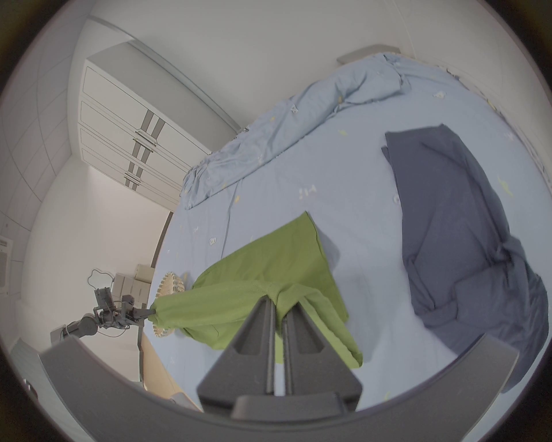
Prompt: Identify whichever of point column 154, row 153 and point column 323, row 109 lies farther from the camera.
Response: Point column 154, row 153

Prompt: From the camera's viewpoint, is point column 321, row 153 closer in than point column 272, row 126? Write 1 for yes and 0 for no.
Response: 1

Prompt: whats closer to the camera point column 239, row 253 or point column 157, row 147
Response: Point column 239, row 253

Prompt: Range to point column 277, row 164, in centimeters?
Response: 51.5 cm

